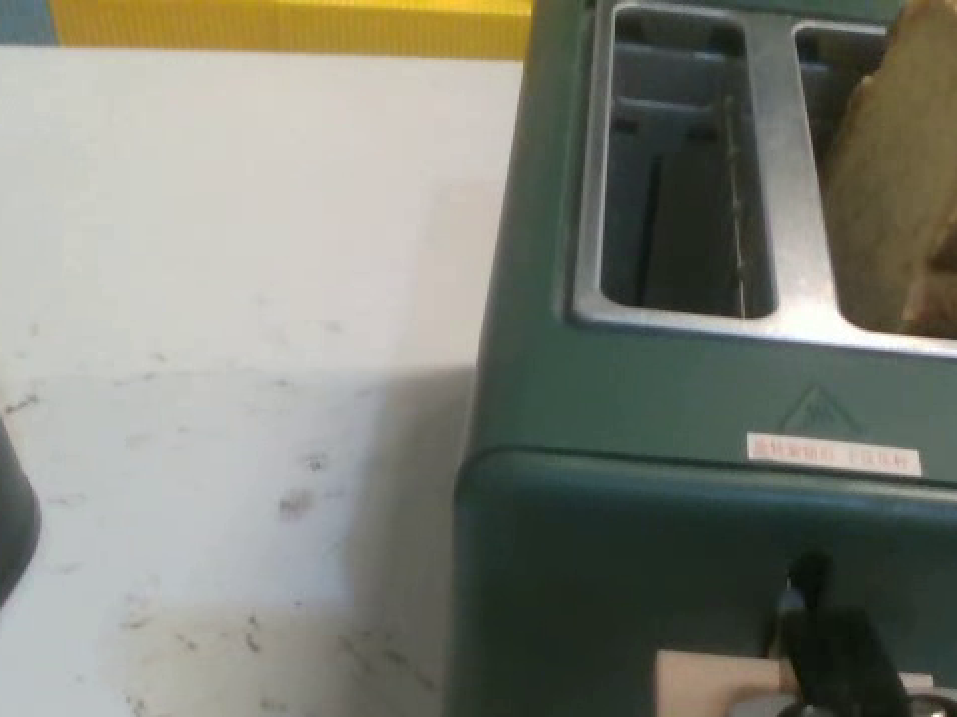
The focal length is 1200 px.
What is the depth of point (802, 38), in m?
0.323
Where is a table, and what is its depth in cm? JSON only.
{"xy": [232, 500], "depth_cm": 39.0}
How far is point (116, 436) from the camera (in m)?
0.404
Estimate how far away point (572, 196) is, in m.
0.255
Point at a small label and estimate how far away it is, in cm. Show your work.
Pixel: (836, 454)
Endpoints: (748, 447), (919, 463)
Size in pixels = sqrt((919 - 748)^2 + (463 - 447)^2) = 172 px
True size ≈ 2.9 cm
Distance = focal length * true size / size in pixels = 1200 * 2.9 / 172 = 20.2 cm
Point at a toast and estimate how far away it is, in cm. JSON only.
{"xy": [942, 168], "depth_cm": 24.7}
